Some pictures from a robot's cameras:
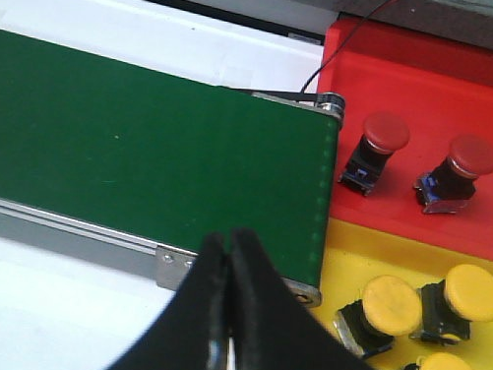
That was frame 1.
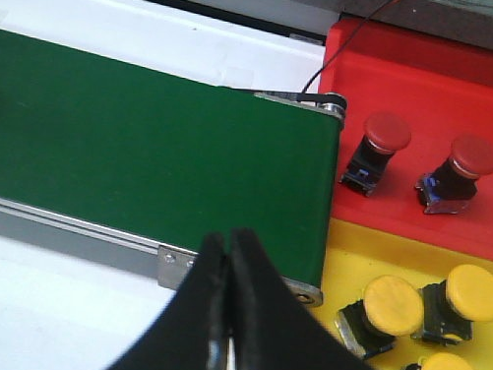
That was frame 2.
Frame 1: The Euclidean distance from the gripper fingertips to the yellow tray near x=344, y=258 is 30.8 cm.
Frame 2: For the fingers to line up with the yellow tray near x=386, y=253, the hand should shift 12.7 cm right.
